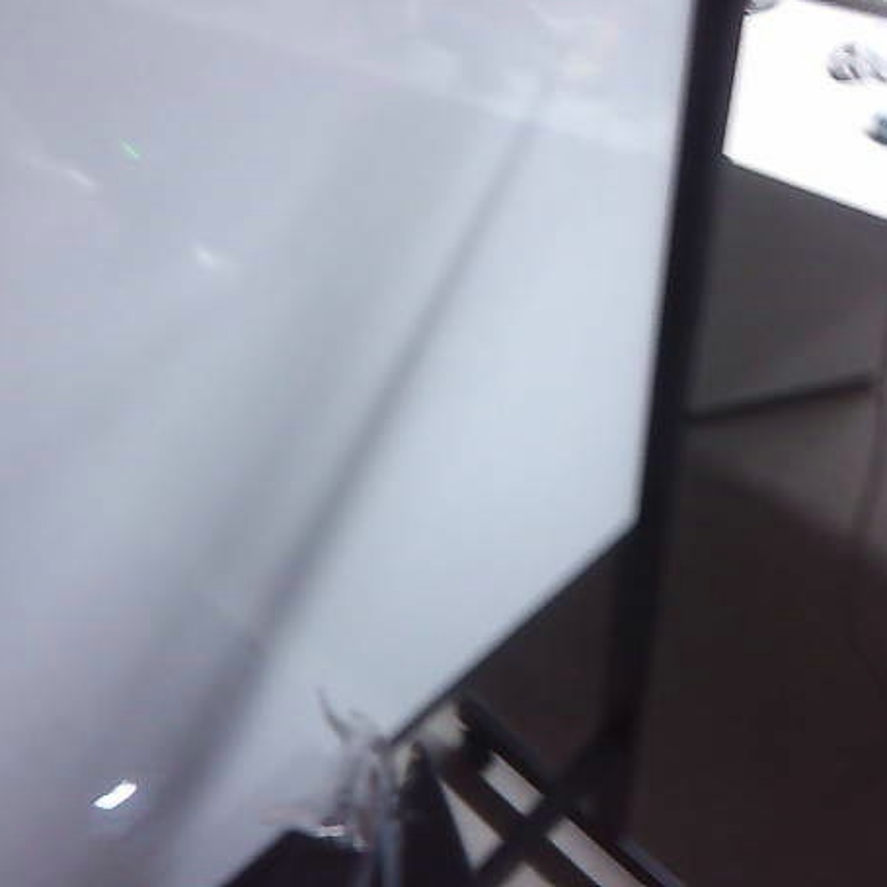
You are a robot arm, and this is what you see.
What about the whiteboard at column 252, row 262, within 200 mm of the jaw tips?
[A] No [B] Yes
A
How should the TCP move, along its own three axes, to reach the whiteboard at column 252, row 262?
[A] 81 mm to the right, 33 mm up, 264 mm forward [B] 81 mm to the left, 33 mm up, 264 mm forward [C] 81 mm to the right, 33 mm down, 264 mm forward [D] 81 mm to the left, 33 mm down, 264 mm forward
D
